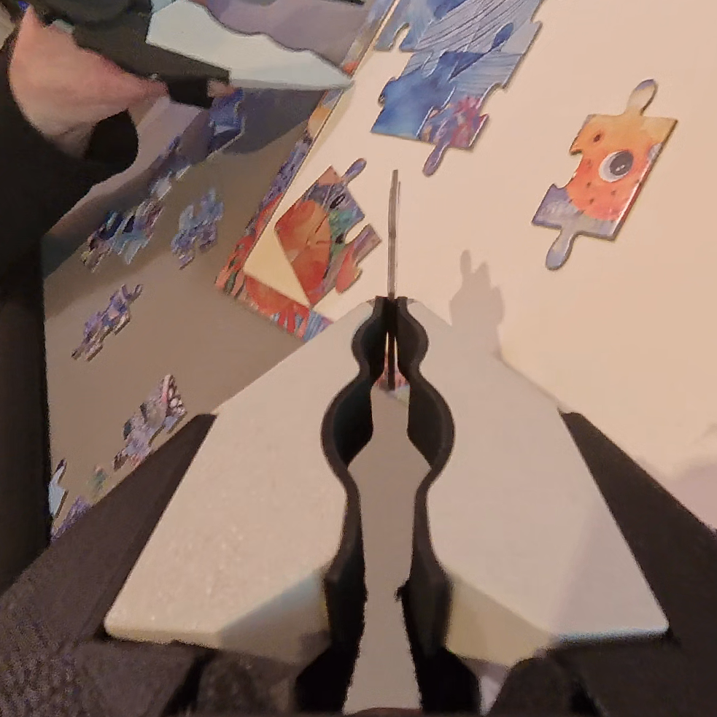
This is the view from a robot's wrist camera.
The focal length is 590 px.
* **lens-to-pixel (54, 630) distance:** 7 cm
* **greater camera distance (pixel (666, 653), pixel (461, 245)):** Pixel (461, 245)
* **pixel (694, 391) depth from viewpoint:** 16 cm
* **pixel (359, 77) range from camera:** 32 cm
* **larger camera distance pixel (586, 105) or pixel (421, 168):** Pixel (421, 168)
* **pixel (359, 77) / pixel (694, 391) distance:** 25 cm
